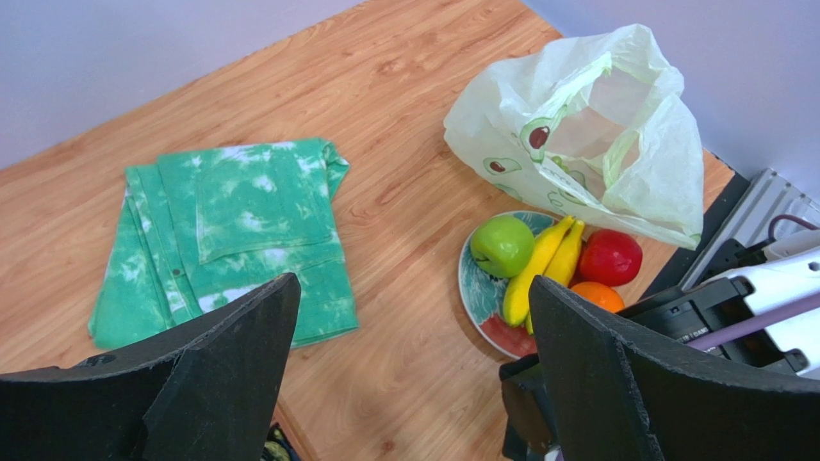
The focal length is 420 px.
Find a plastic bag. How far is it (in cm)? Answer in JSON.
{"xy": [522, 129], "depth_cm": 36.1}
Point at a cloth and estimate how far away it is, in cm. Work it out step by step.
Position in the image: (229, 225)
Edges: (111, 254), (339, 240)
Apparent size = sqrt((339 - 111)^2 + (254 - 240)^2) = 228 px
Physical size: about 27.2 cm
Distance from the camera = focal length * physical size / apparent size = 420 * 27.2 / 228 = 50.1 cm
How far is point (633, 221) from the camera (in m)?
0.409
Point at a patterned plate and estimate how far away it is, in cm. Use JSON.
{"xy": [482, 289], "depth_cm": 55.9}
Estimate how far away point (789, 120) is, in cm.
69.6
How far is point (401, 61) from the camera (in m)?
0.732
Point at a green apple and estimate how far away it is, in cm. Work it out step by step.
Position in the image: (502, 242)
Edges: (485, 271), (519, 219)
Apparent size = sqrt((519 - 485)^2 + (271 - 219)^2) = 62 px
Physical size: about 8.0 cm
Distance from the camera = focal length * physical size / apparent size = 420 * 8.0 / 62 = 54.2 cm
